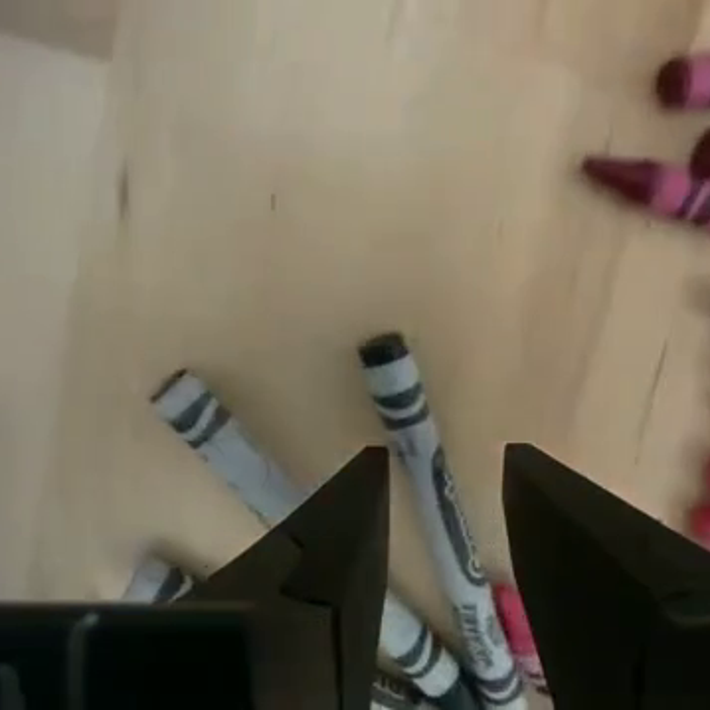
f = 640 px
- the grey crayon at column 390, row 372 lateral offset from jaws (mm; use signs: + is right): -11
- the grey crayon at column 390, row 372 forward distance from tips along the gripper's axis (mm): 9
